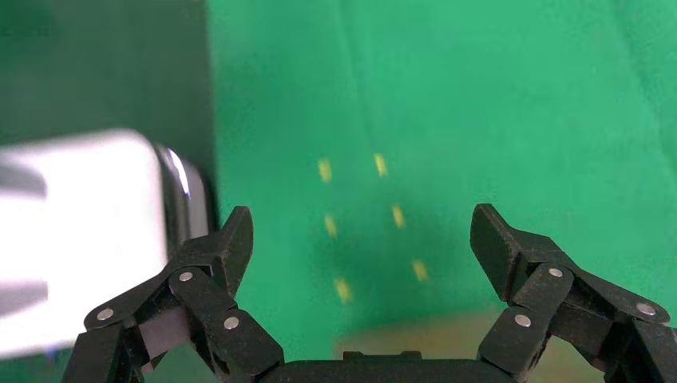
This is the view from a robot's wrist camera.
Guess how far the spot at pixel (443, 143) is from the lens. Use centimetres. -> Approximately 39.9 cm
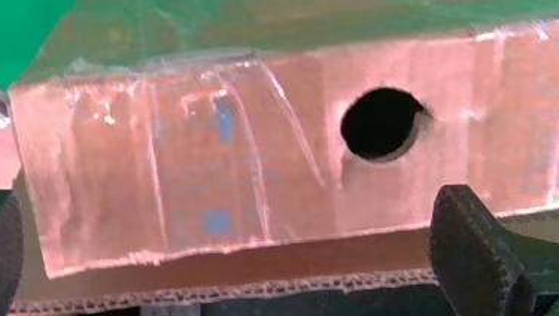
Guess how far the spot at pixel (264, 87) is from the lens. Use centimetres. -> Approximately 16.4 cm
